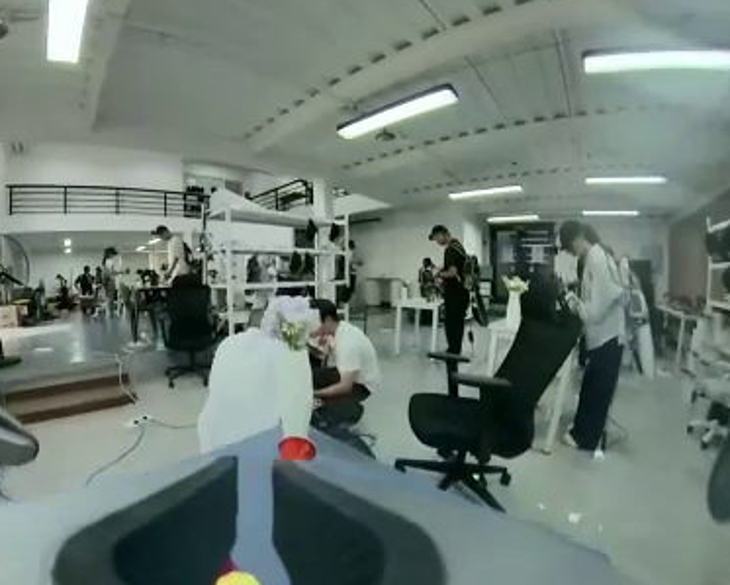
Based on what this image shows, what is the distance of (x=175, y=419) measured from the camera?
1817 mm

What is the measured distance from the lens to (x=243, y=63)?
6.656 ft

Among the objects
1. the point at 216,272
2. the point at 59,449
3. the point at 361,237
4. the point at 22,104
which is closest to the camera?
the point at 59,449

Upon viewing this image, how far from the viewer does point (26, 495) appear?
2.085 ft

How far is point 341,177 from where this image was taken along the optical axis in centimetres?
487.9

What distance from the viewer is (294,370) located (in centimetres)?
59.3

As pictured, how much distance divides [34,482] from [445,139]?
5.329 m

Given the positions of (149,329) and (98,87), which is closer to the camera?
(98,87)

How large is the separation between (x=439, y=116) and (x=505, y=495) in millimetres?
3592

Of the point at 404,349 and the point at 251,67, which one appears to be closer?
the point at 251,67

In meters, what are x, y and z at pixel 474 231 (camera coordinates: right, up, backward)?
(2.366, 1.281, -6.572)

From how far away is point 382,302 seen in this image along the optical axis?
6.142 meters

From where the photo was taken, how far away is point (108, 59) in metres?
1.166

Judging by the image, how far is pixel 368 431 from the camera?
2.135 metres

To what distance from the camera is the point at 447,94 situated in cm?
224.9

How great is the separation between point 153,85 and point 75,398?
2.955m

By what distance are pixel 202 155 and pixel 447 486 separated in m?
4.010

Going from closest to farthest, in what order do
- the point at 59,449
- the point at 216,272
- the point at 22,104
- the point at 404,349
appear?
the point at 59,449 → the point at 22,104 → the point at 216,272 → the point at 404,349

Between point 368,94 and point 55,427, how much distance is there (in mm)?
3817

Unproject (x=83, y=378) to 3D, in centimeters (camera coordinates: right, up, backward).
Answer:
(-245.0, -76.8, -175.7)

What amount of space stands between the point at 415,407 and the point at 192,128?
3586 millimetres

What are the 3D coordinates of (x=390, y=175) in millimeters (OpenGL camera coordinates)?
(505, 2016, -5181)

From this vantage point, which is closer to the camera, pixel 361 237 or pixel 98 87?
pixel 98 87
